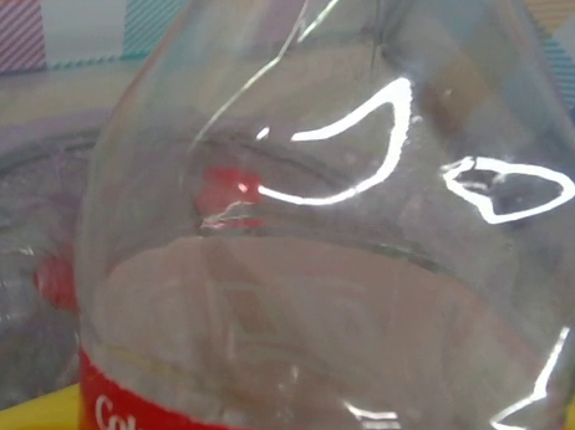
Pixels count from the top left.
camera range gap the point at (110, 75) over the point at (19, 228) = 14.5 in
the point at (13, 211) depth = 6.9 in
camera-to-point at (23, 279) distance = 7.5 in
the point at (72, 80) z-depth = 20.7 in
the point at (3, 221) depth = 6.8 in
the point at (39, 29) depth value = 19.4 in
d(the point at (23, 279), the point at (72, 80)) = 15.8 in
